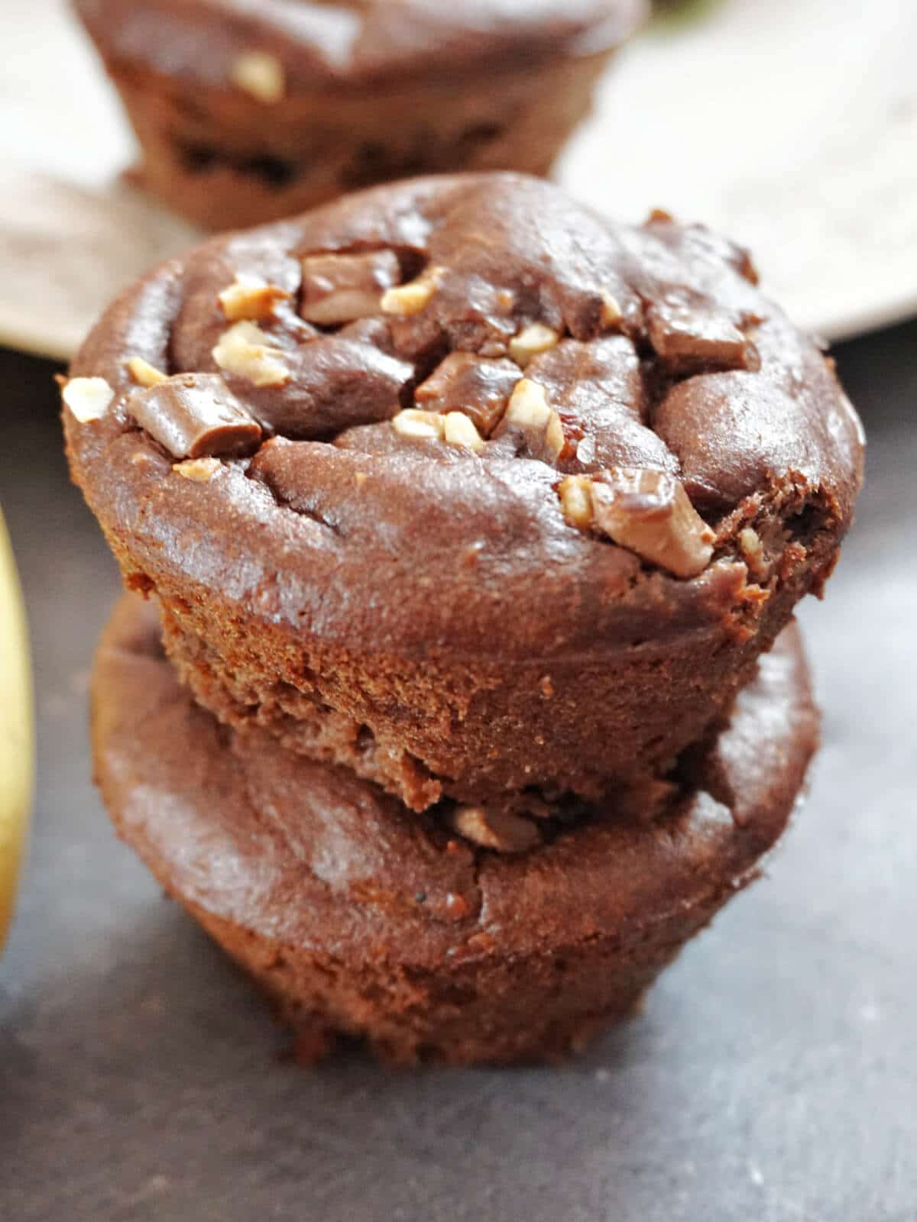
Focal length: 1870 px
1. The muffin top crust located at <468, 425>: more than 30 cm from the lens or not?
No.
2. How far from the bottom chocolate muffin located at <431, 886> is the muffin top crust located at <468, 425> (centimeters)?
~4 cm.
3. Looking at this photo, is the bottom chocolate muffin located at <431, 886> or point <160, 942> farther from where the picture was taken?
Point <160, 942>.
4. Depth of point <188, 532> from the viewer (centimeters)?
~16 cm.
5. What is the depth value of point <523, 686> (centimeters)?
~16 cm.
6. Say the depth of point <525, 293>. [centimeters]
~17 cm.
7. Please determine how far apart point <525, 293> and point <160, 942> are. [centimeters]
~9 cm.
